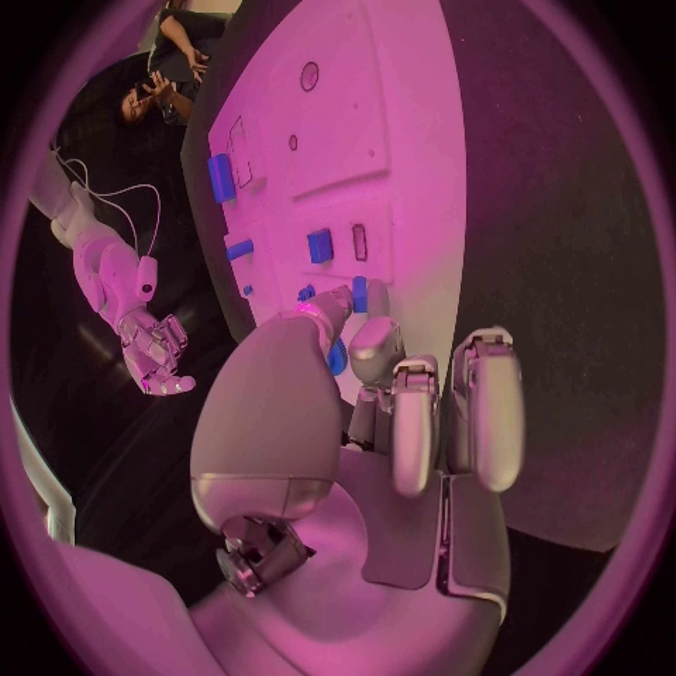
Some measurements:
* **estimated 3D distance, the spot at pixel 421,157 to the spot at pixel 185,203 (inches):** 45
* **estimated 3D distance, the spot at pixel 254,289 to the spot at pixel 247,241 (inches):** 3
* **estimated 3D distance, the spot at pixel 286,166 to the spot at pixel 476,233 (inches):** 7
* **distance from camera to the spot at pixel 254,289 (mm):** 302
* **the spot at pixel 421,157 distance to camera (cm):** 9
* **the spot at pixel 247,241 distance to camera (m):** 0.24
